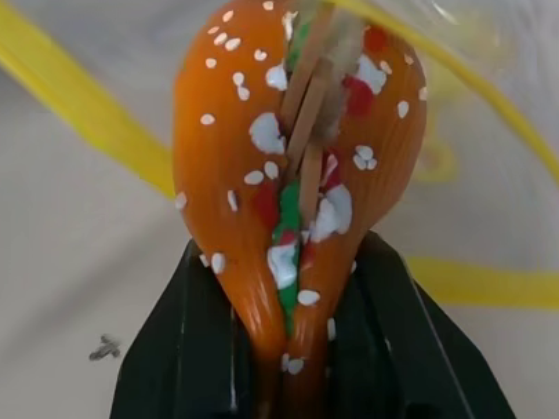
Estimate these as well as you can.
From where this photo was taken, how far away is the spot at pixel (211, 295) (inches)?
2.7

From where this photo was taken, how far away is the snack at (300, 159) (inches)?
2.8

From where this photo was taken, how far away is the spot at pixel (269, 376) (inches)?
2.6

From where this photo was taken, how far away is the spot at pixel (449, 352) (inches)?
2.6

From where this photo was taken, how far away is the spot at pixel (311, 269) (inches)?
2.6

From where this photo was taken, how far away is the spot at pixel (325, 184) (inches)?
2.8

